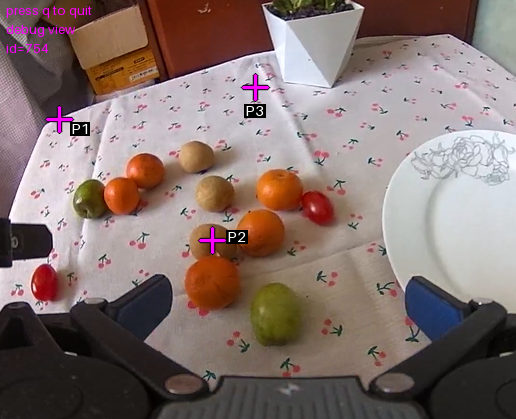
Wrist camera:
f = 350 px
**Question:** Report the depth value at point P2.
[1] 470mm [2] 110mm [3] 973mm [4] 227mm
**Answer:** [4] 227mm

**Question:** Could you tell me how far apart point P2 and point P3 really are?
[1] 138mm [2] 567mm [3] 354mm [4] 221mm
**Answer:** [4] 221mm

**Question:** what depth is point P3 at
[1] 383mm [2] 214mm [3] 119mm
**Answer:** [1] 383mm

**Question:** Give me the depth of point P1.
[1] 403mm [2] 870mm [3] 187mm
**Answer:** [1] 403mm

